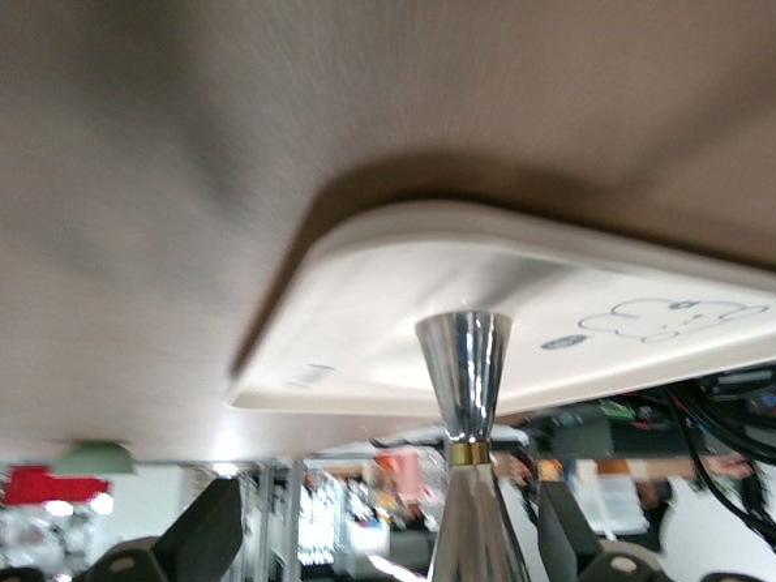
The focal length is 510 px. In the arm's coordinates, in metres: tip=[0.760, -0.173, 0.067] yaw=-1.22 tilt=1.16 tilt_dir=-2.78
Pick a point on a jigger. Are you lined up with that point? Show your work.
Jigger: pixel (479, 581)
Where the gripper would land if it went straight down: (386, 309)
Offset right in the image ≈ 0.030 m
Offset up in the image ≈ -0.022 m
Image right, in the arm's axes = (cos(yaw), sin(yaw)) = (cos(-1.22), sin(-1.22)) = (0.344, -0.939)
Image up, in the arm's axes = (-sin(yaw), cos(yaw)) = (0.939, 0.344)
Move = offset right * image right + offset up * image up = 0.030 * (0.344, -0.939) + (-0.022) * (0.939, 0.344) = (-0.010, -0.036) m
New position = tip + move = (0.760, -0.173) + (-0.010, -0.036) = (0.750, -0.209) m
Length of the move = sqrt((-0.010)^2 + (-0.036)^2) = 0.037 m
Lined up (within 0.02 m)? 0.037 >= 0.02, so no
